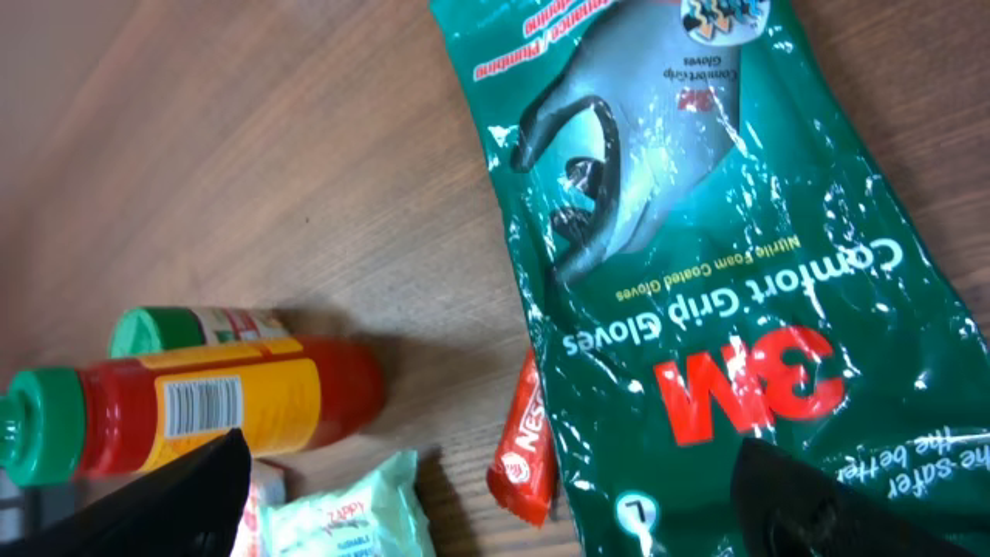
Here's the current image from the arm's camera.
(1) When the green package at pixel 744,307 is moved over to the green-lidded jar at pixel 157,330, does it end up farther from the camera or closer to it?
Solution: Farther
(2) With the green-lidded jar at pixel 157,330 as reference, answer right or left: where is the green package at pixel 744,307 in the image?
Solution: Right
